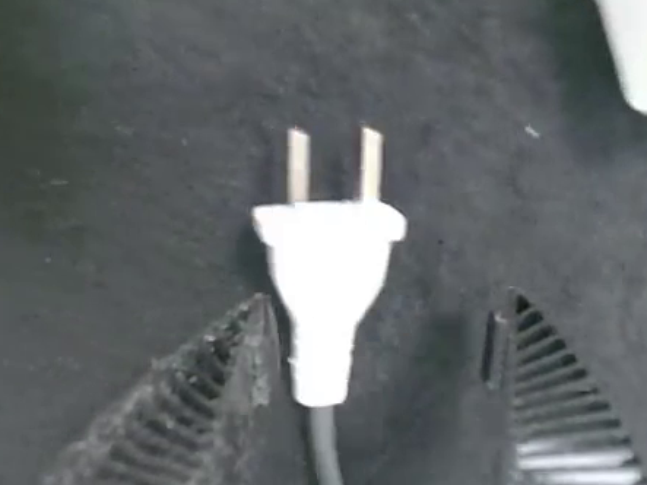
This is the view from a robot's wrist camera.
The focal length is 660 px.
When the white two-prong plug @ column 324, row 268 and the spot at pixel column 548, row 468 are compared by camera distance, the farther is the white two-prong plug @ column 324, row 268.
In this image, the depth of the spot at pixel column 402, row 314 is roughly 5.2 inches.
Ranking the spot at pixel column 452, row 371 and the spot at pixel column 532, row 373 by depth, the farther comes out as the spot at pixel column 452, row 371.
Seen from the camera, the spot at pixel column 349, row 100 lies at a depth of 4.8 inches.
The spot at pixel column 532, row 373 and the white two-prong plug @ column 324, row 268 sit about 1.5 inches from each other.
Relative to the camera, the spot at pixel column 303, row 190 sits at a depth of 4.8 inches.
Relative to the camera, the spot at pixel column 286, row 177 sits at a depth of 4.8 inches.
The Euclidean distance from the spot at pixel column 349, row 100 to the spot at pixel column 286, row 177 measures 0.7 inches.
